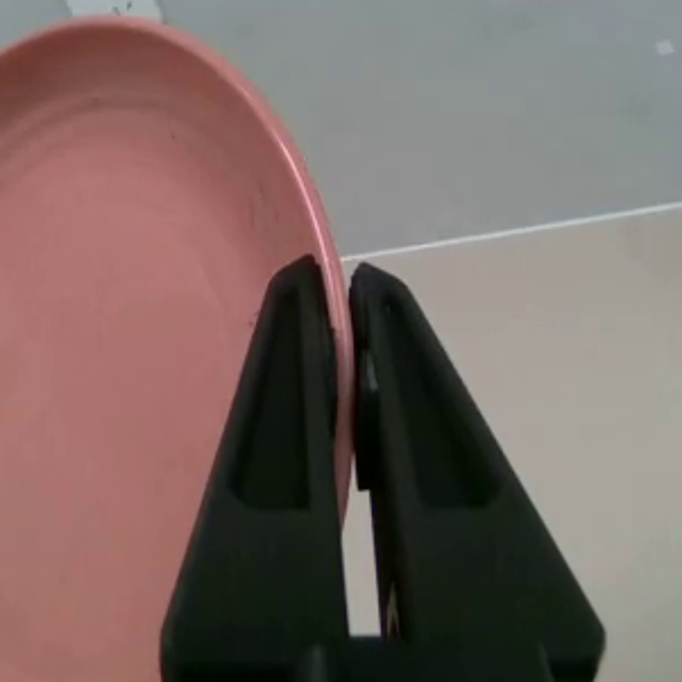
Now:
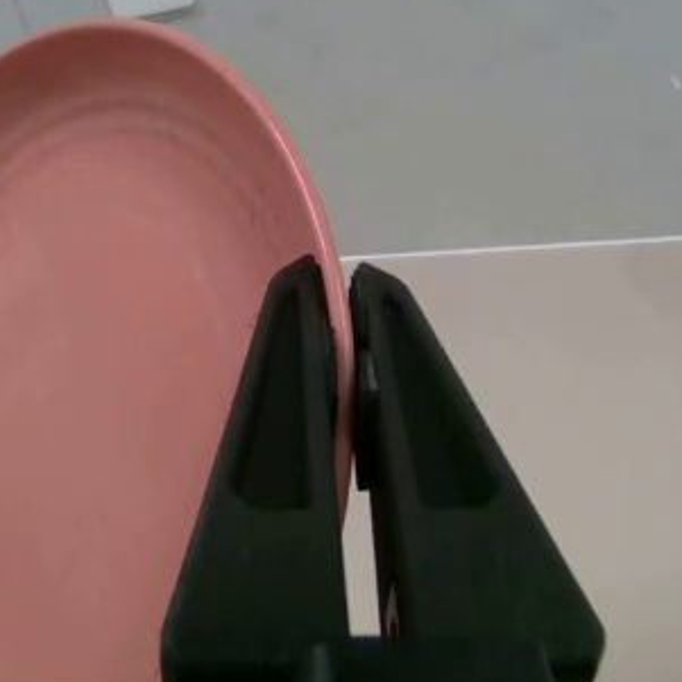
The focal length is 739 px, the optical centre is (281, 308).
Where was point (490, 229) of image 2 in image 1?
[484, 215]
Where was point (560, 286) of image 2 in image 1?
[559, 266]
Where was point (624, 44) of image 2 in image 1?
[598, 15]
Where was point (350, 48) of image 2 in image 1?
[323, 49]
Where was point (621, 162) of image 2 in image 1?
[609, 134]
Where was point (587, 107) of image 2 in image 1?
[568, 83]
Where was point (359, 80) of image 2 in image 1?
[336, 80]
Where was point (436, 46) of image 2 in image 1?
[409, 38]
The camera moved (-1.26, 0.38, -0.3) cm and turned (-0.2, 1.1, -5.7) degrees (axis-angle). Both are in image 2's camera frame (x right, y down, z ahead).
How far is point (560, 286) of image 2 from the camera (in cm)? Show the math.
In image 1: (559, 266)
Lens distortion: small
Without the rotation = (559, 266) rotated by (0.2, -1.1, 5.7) degrees = (546, 291)
Disparity in x = 546 − 560 = -14 px
Pixels from centre = 546 − 281 = 265 px
Depth = (focal length × move right − pixels from centre × move ahead) / disparity = (739 × (-1.26) − 265 × (-0.3)) / (-14) = (-931.14 − (-79.5)) / (-14) = -851.64 / (-14) = 60.8 cm
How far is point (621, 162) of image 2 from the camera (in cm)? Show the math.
In image 1: (609, 134)
Lens distortion: small
Without the rotation = (609, 134) rotated by (0.2, -1.1, 5.7) degrees = (608, 165)
Disparity in x = 608 − 621 = -13 px
Pixels from centre = 608 − 281 = 327 px
Depth = (focal length × move right − pixels from centre × move ahead) / disparity = (739 × (-1.26) − 327 × (-0.3)) / (-13) = (-931.14 − (-98.1)) / (-13) = -833.04 / (-13) = 64.1 cm
